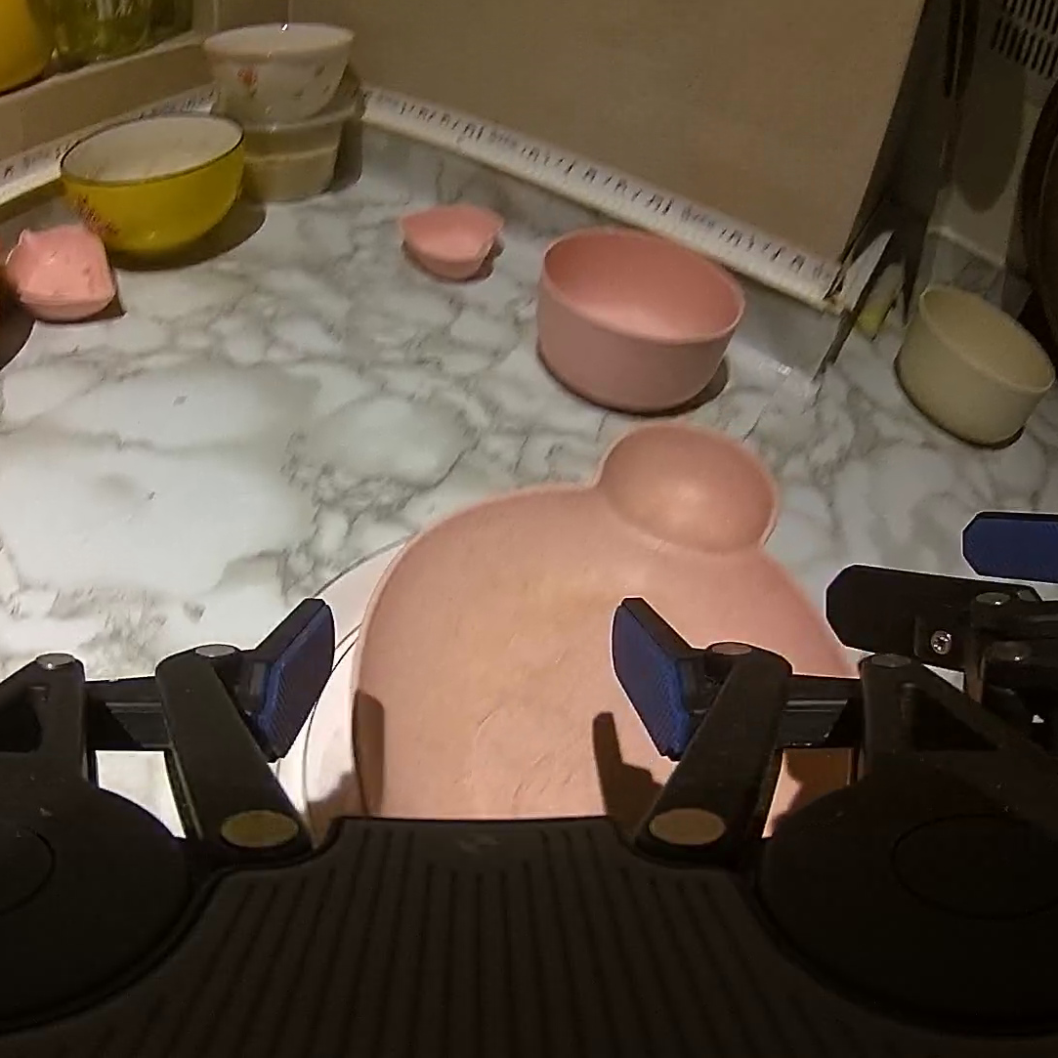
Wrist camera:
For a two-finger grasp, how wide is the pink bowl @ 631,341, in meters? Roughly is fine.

Maybe 0.10 m.

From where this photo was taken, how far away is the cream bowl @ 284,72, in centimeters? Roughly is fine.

Depth: 45 cm.

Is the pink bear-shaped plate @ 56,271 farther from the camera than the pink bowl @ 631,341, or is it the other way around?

The pink bear-shaped plate is more distant.

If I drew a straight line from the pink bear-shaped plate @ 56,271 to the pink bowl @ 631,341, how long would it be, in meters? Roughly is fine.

The distance is about 0.37 m.

